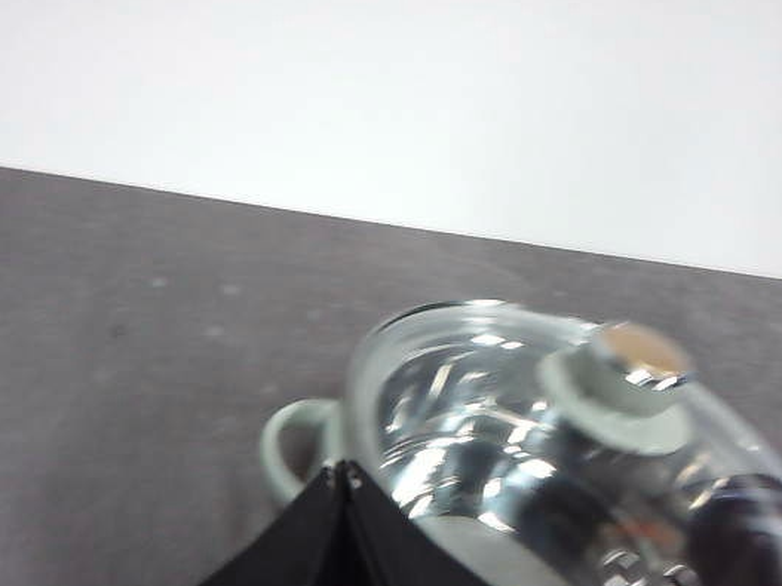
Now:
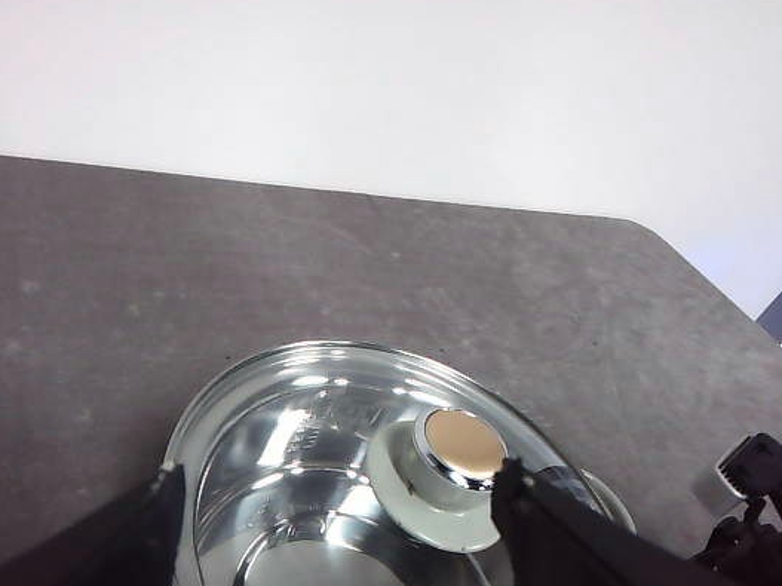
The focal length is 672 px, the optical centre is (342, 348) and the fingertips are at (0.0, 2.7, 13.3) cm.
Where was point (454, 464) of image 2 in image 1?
[634, 365]
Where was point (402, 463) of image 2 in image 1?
[578, 375]
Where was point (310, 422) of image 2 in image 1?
[476, 387]
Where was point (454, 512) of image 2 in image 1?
[634, 416]
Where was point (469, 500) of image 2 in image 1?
[649, 404]
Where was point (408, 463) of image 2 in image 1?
[585, 374]
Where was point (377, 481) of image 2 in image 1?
[553, 391]
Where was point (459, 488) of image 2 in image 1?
[639, 391]
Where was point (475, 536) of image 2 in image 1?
[655, 439]
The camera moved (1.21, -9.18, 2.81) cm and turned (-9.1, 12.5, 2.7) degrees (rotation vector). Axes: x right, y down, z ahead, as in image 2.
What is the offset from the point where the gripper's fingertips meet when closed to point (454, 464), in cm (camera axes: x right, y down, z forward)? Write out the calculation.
Match in image 1: (634, 365)
Lens distortion: small
Corrected for the turn = (634, 365) rotated by (9.1, -12.5, -2.7) degrees = (472, 250)
Parallax in y = 250 - 464 = -214 px
Pixels from centre = 250 - 348 = -98 px
Depth = (focal length * move down - pixels from centre * move ahead) / parallax = (672 * (-9.18) - (-98) * 2.81) / (-214) = (-6168.96 - (-275.38)) / (-214) = -5893.58 / (-214) = 27.5 cm
Right of the camera = (x - centre x) * depth / focal length = (454 - 342) * 27.5 / 672 = 4.6 cm
Down from the camera = (y - centre y) * depth / focal length = (464 - 348) * 27.5 / 672 = 4.7 cm
From the fingertips = (right, down, depth) - fingertips = (4.6, 4.7, 27.5) - (0.0, 2.7, 13.3) = (4.6, 2.0, 14.2) cm
Between the fingers? no
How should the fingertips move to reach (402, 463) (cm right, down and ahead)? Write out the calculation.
Match in image 1: (578, 375)
Lens distortion: small
Corrected for the turn = (578, 375) rotated by (9.1, -12.5, -2.7) degrees = (422, 261)
Parallax in y = 261 - 463 = -202 px
Pixels from centre = 261 - 348 = -87 px
Depth = (focal length * move down - pixels from centre * move ahead) / parallax = (672 * (-9.18) - (-87) * 2.81) / (-202) = (-6168.96 - (-244.47)) / (-202) = -5924.49 / (-202) = 29.3 cm
Right of the camera = (x - centre x) * depth / focal length = (402 - 342) * 29.3 / 672 = 2.6 cm
Down from the camera = (y - centre y) * depth / focal length = (463 - 348) * 29.3 / 672 = 5.0 cm
From the fingertips = (right, down, depth) - fingertips = (2.6, 5.0, 29.3) - (0.0, 2.7, 13.3) = (2.6, 2.3, 16.0) cm
Between the fingers? no
